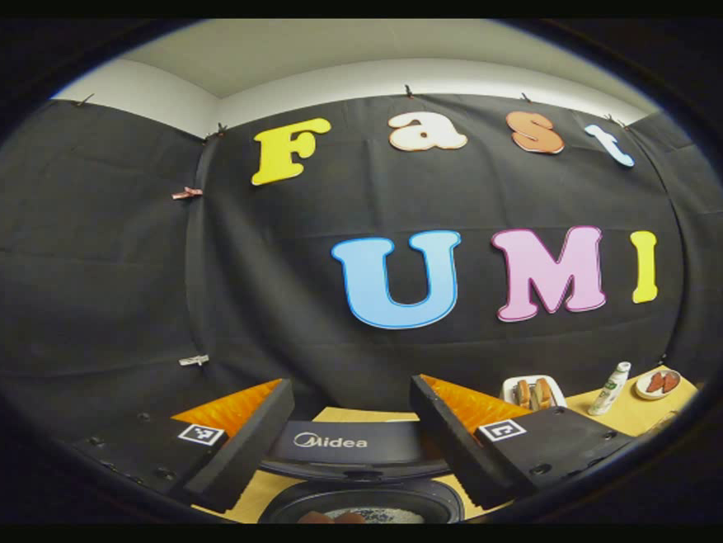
Operator: is the surface at <457, 151> closer than 0.4 m to the camera
(Y/N)
Robot: N.
Operator: What distance is the surface at <143, 186> from the camera at, in meters?
Robot: 0.62 m.
Operator: Estimate the distance between the camera and the surface at <219, 97>. (in meters)
Robot: 1.02 m.
Operator: For this image, determine the depth of the surface at <161, 195>. (in meters)
Robot: 0.69 m.
Operator: Could you estimate how far the surface at <373, 336> is from the camera, in meters?
Robot: 0.70 m.
Operator: How far off is the surface at <475, 118> from the surface at <219, 97>, in meters?
Robot: 1.35 m.
Operator: Give me the range from the camera to the surface at <475, 118>. (in meters)
Robot: 0.67 m.
Operator: In this picture, how far from the camera is the surface at <163, 196>, in meters?
Robot: 0.70 m.
